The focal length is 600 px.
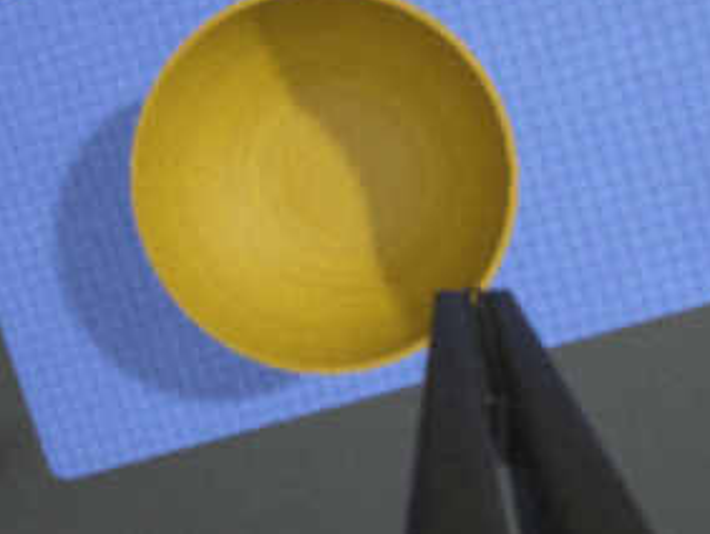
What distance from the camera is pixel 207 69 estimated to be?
23.4cm

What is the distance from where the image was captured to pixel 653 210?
25.2 cm

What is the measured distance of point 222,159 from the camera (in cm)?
26.2

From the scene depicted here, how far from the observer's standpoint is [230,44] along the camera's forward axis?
0.753ft

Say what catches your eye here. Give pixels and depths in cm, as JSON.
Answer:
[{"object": "bowl", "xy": [323, 175], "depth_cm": 26.7}]

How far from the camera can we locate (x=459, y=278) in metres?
0.238

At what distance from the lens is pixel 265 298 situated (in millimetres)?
262
